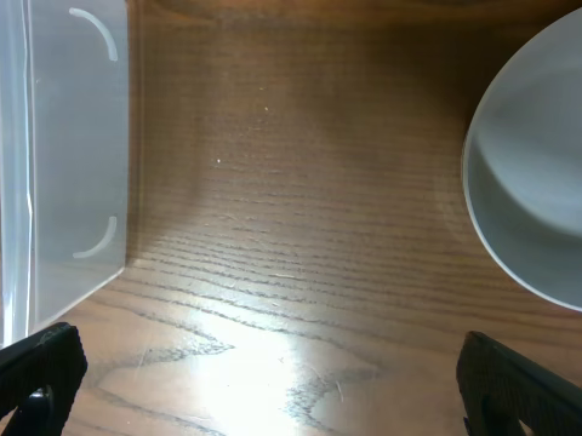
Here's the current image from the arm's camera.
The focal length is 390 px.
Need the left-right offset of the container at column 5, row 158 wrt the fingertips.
152 millimetres left
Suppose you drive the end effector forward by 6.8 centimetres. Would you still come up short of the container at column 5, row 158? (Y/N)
Y
